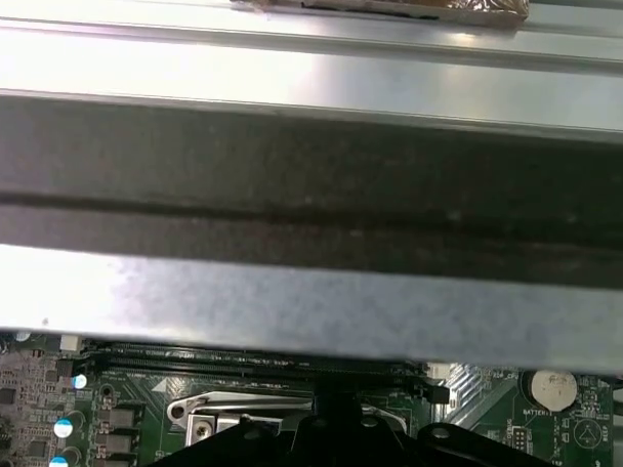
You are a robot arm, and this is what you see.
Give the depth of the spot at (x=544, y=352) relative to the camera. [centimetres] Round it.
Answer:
~3 cm
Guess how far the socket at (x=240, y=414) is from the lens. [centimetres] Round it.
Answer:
~17 cm
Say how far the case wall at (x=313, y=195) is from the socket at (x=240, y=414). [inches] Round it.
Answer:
~6 in
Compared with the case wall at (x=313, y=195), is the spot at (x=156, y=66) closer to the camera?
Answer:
No
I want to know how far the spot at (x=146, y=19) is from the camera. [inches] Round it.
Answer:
~9 in
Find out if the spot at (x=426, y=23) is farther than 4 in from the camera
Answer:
Yes
